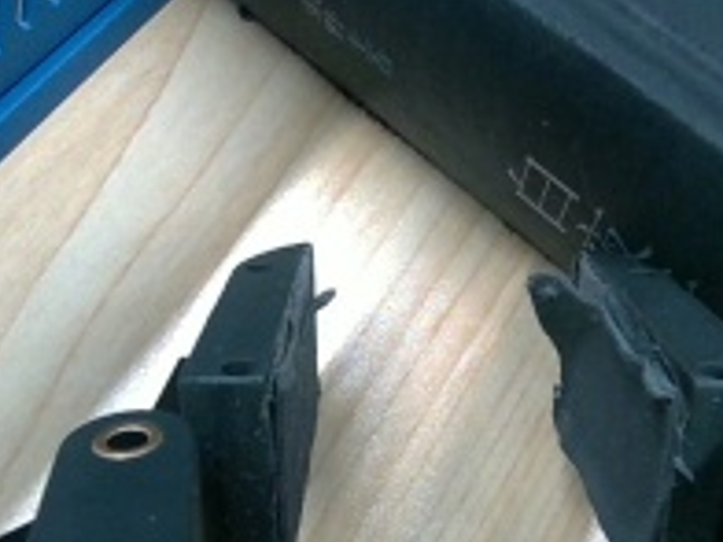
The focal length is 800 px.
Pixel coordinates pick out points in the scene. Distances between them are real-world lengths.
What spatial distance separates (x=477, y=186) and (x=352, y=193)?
0.020 m

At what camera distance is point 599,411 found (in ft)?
0.262

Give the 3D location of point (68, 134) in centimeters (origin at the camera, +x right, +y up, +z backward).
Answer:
(-4.6, 2.1, -13.1)

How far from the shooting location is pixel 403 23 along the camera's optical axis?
10.9 cm

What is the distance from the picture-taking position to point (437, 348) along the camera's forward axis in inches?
4.42

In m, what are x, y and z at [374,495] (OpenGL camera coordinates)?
(0.002, -0.029, -0.102)

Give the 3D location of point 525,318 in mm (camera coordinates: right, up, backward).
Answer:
(24, -7, -115)

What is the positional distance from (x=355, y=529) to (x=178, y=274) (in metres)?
0.045

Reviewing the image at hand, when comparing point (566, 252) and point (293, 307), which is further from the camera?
point (566, 252)

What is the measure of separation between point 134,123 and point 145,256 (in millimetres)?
25

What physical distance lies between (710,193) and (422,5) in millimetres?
44

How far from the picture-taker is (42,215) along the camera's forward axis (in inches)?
4.85

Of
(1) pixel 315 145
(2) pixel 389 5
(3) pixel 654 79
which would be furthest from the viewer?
(1) pixel 315 145

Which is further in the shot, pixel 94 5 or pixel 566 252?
pixel 94 5

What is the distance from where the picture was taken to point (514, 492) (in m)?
0.102

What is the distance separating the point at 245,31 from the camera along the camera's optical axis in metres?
0.143

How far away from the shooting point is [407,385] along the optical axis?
0.109 meters

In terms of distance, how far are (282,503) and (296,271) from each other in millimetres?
28

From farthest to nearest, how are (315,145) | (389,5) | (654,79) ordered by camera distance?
(315,145) → (389,5) → (654,79)

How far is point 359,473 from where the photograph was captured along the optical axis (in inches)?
4.06

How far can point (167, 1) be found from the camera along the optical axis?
14.7 centimetres

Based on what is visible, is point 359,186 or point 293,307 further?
point 359,186

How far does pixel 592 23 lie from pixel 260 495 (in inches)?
2.45
